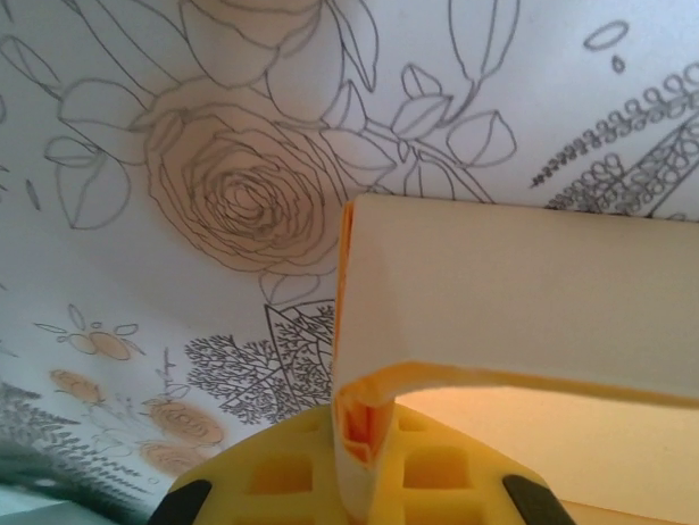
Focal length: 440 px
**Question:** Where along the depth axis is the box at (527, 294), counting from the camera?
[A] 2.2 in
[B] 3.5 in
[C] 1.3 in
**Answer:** A

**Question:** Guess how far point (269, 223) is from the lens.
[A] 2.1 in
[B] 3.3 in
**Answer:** B

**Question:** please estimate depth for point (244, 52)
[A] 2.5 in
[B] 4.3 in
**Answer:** A

